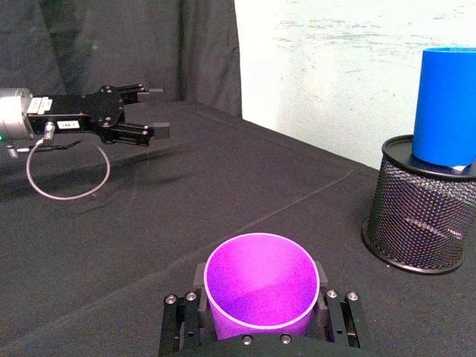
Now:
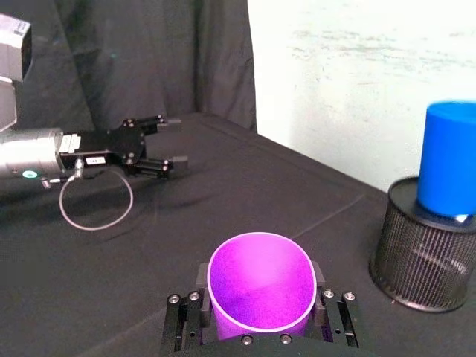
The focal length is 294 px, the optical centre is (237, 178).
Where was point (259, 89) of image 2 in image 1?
[245, 82]
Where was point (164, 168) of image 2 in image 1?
[144, 133]
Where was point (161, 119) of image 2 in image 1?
[141, 87]
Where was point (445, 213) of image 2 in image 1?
[442, 164]
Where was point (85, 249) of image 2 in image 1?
[56, 223]
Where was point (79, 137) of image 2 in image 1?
[50, 100]
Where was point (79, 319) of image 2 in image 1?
[44, 290]
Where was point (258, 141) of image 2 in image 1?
[243, 125]
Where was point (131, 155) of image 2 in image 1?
[108, 118]
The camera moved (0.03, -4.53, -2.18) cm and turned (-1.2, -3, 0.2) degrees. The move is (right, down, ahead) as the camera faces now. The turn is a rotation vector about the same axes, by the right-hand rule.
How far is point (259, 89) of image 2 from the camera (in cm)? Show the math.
Match in image 1: (245, 82)
Lens distortion: small
Without the rotation = (245, 82) rotated by (1.2, 3, -0.2) degrees = (260, 75)
Disparity in y = 75 - 89 = -14 px
Pixels from centre = 75 - 178 = -103 px
Depth = (focal length * move down - pixels from centre * move ahead) / disparity = (294 * (-4.53) - (-103) * (-2.18)) / (-14) = (-1331.82 - 224.54) / (-14) = -1556.36 / (-14) = 111.2 cm
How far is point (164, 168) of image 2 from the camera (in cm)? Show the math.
Match in image 1: (144, 133)
Lens distortion: small
Without the rotation = (144, 133) rotated by (1.2, 3, -0.2) degrees = (160, 128)
Disparity in y = 128 - 168 = -40 px
Pixels from centre = 128 - 178 = -50 px
Depth = (focal length * move down - pixels from centre * move ahead) / disparity = (294 * (-4.53) - (-50) * (-2.18)) / (-40) = (-1331.82 - 109) / (-40) = -1440.82 / (-40) = 36.0 cm
